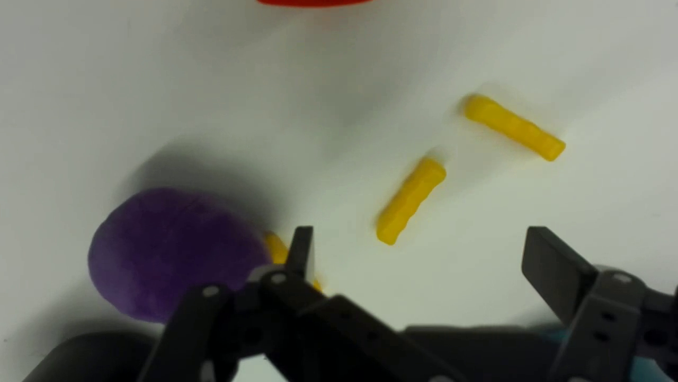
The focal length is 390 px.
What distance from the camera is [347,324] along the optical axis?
8.8cm

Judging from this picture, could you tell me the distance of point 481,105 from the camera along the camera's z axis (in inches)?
7.50

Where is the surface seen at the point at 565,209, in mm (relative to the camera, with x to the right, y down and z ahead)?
(129, 10, 222)

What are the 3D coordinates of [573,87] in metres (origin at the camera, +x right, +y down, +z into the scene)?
(0.116, -0.052, 0.193)

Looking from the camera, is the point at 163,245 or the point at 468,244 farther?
the point at 468,244

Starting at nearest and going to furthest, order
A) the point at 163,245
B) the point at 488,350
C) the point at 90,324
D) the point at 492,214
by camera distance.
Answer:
the point at 488,350 < the point at 163,245 < the point at 492,214 < the point at 90,324

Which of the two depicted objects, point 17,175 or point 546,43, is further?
point 17,175

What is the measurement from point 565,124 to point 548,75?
2.9cm

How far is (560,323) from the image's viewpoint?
25.8 cm

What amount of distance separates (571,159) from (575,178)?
0.039 ft

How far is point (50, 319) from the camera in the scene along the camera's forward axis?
259mm

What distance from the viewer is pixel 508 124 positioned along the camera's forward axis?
192 millimetres

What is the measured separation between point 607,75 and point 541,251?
107mm

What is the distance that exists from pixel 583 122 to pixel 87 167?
0.265 m

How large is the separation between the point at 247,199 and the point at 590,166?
0.622 ft

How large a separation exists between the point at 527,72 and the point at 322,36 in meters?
0.101

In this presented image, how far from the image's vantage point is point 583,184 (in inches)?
8.49

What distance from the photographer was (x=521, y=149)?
0.207 m

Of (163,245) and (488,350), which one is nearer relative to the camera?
(488,350)

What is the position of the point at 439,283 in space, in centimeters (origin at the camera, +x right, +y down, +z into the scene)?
(6.2, 5.7, 24.5)

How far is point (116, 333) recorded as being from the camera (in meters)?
0.260

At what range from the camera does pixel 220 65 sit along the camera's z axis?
0.189 meters

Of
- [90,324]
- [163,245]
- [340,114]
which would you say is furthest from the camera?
[90,324]
